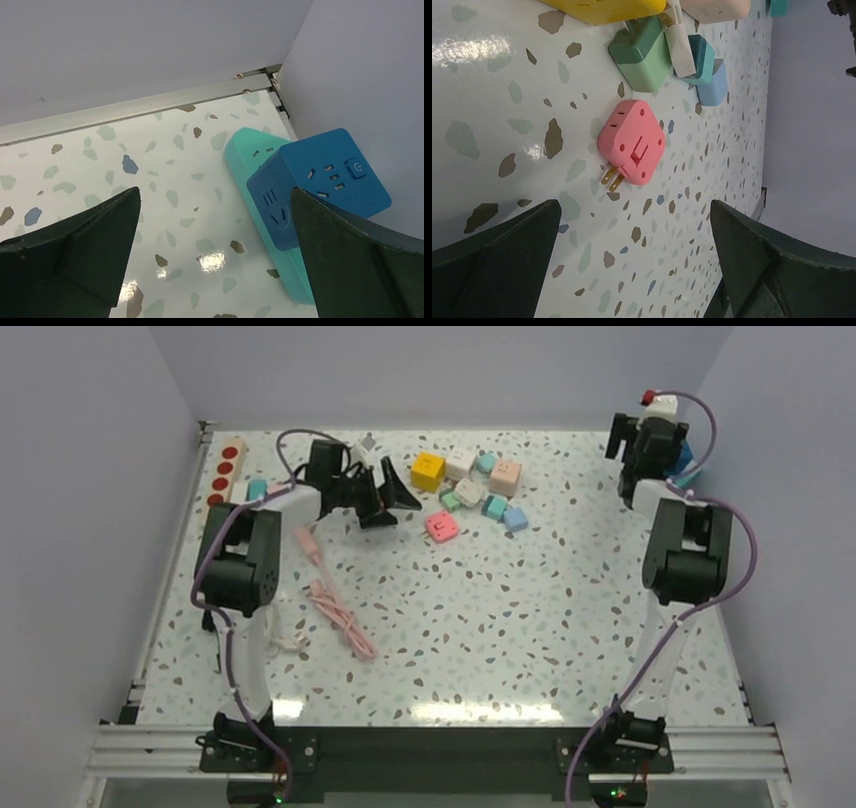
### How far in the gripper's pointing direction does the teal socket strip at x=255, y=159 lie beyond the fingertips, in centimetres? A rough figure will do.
7 centimeters

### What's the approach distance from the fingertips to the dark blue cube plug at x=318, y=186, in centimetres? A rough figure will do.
1 centimeter

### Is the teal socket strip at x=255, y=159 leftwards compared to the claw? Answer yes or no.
No

